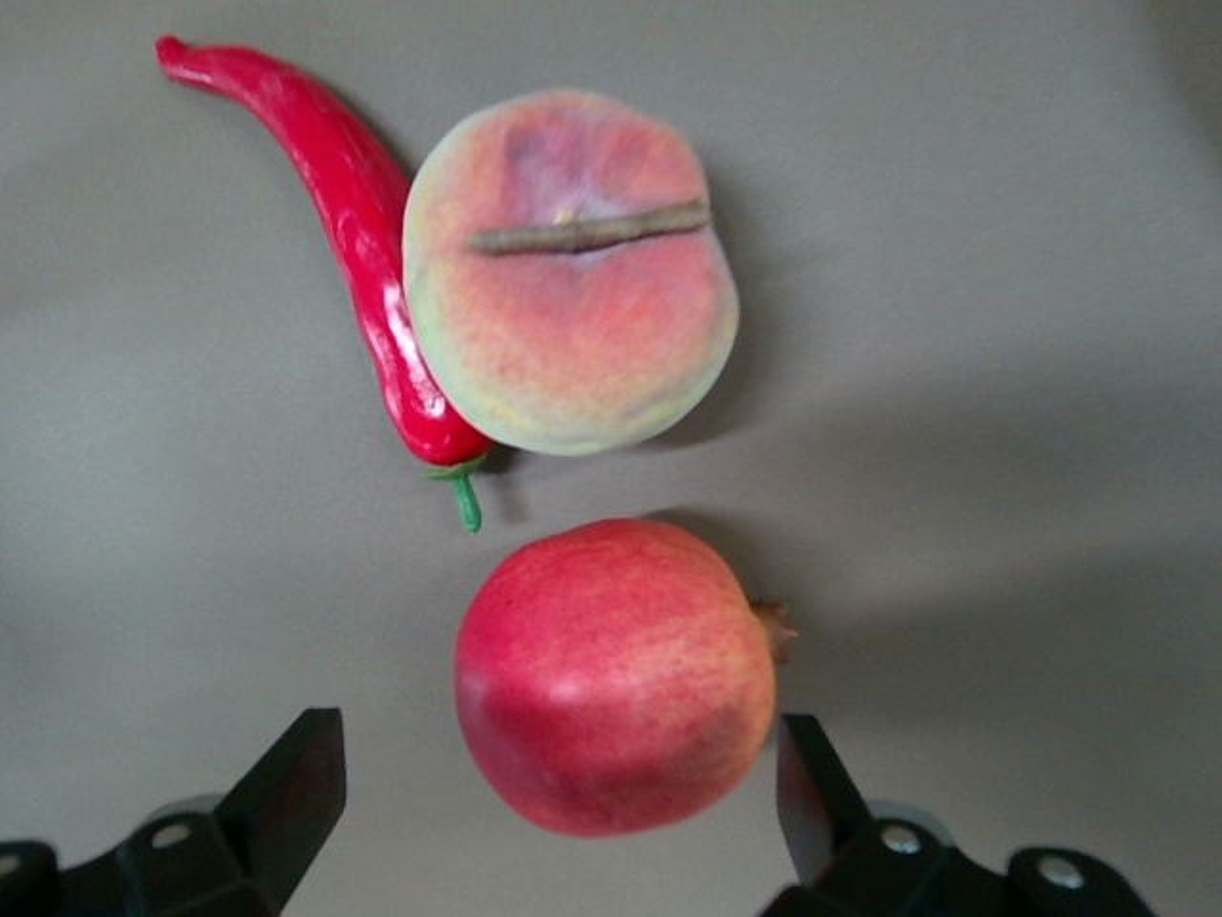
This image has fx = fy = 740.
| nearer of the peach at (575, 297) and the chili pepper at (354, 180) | peach |
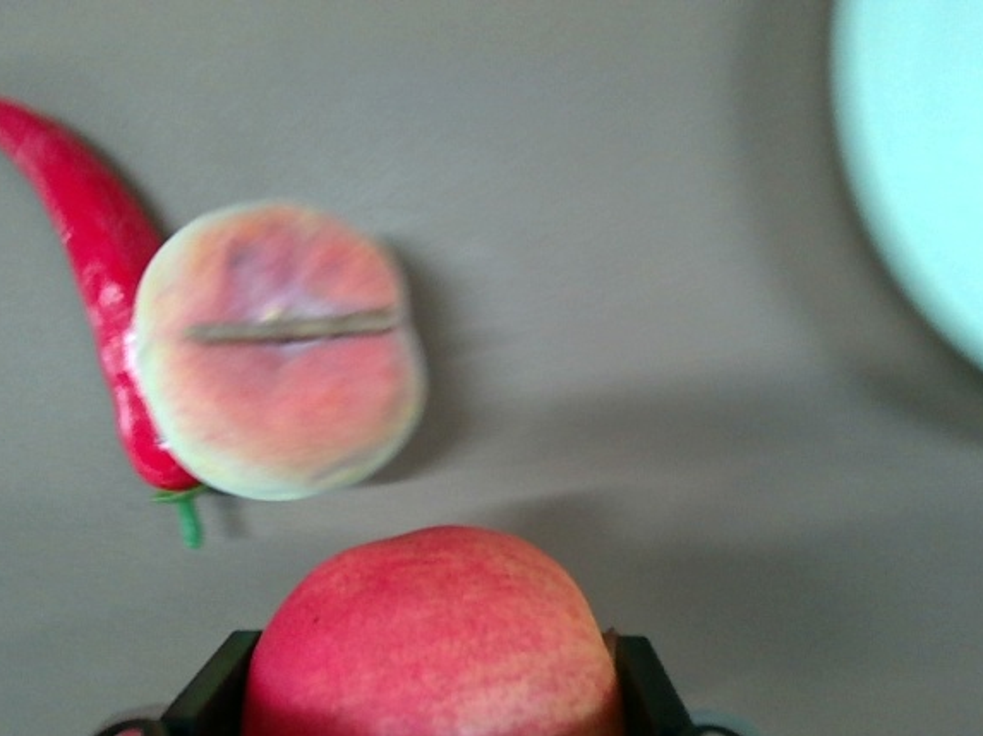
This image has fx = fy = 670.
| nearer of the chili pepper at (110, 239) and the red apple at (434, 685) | red apple |
